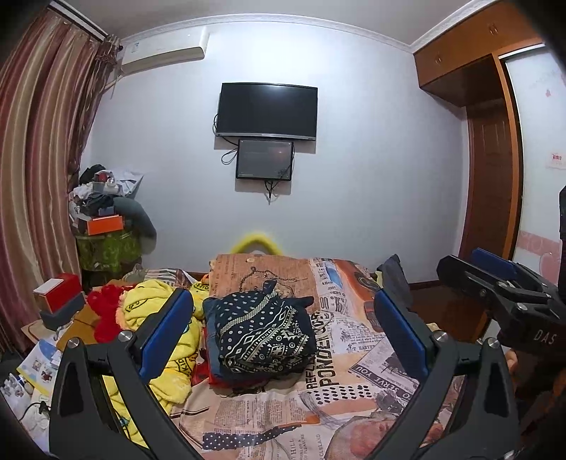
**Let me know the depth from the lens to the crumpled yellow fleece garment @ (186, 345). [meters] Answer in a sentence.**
It's roughly 0.45 m from the lens.

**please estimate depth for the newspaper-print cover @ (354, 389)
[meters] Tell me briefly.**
Around 0.34 m.

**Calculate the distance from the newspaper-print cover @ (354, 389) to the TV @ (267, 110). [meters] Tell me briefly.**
Best guess: 1.63 m.

